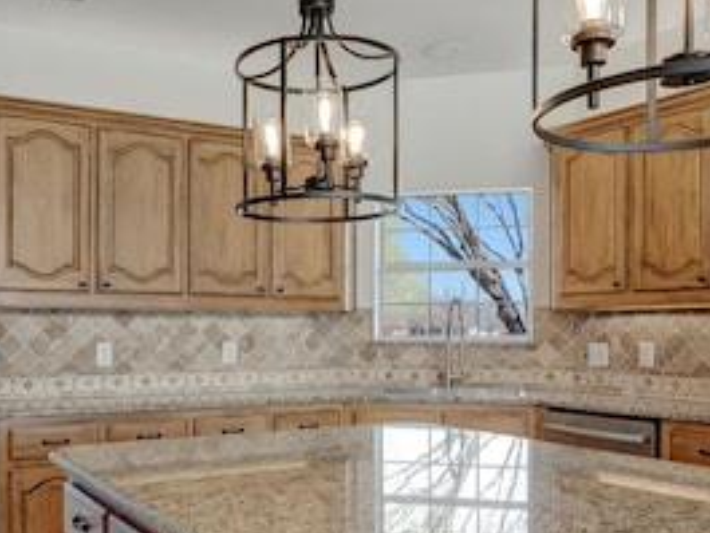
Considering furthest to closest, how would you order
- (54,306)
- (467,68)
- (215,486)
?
(467,68), (54,306), (215,486)

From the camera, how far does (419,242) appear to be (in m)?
4.84

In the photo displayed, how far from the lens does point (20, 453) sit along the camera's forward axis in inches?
125

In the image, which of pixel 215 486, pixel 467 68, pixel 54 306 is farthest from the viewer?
pixel 467 68

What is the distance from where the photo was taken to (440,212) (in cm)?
484

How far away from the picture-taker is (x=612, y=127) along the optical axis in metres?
4.13

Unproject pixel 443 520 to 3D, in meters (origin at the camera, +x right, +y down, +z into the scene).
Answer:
(0.14, 0.41, 1.29)

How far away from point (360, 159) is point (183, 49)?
2.53 m

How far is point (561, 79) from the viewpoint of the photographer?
467 centimetres

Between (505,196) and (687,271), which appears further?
(505,196)

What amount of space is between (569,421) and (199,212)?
202 cm

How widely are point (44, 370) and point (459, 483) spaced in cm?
279

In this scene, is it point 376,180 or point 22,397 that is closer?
point 22,397

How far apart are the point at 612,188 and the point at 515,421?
120cm

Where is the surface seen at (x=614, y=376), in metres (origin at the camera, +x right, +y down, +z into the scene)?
(1.33, 0.58, 4.31)

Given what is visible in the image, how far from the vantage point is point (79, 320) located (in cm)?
391

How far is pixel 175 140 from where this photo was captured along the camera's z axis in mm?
3932

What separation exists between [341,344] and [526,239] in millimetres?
1190

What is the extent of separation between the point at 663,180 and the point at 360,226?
165 cm

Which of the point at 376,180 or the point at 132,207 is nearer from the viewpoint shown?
the point at 132,207

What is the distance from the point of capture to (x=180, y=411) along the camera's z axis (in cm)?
350

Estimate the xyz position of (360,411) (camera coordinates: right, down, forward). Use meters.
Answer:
(0.02, 0.73, 4.03)

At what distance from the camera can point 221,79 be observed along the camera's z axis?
14.8 ft
